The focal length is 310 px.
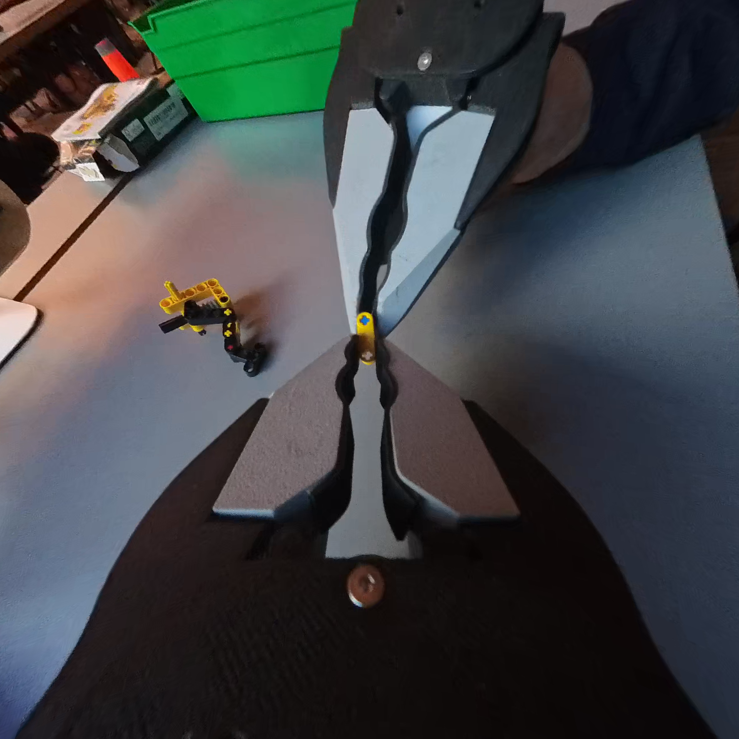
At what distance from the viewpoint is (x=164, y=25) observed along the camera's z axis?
0.33m

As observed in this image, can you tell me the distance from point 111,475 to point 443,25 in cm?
28.9

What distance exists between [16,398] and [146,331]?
12.0cm

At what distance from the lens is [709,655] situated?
0.11m

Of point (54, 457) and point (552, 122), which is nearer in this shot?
point (552, 122)

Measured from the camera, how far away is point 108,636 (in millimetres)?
48

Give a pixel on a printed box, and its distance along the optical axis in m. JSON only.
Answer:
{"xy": [120, 124], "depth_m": 0.377}

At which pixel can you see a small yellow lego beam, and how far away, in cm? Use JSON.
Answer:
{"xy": [366, 340], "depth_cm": 14.0}

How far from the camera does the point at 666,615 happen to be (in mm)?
114

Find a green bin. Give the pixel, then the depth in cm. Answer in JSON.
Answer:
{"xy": [248, 60], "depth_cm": 33.7}

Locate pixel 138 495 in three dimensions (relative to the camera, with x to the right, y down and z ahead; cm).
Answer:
(-14.1, 7.7, 18.9)

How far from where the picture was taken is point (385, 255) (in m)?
0.16

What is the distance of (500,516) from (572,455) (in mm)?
106

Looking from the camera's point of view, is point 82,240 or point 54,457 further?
point 82,240

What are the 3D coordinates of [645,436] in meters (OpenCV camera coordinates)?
(0.126, 0.030, 0.142)

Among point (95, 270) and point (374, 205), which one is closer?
point (374, 205)

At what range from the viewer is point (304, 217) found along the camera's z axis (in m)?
0.28

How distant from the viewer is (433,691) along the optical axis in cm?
4.0

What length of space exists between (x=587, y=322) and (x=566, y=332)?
0.01 meters

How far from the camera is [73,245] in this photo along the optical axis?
35.6cm
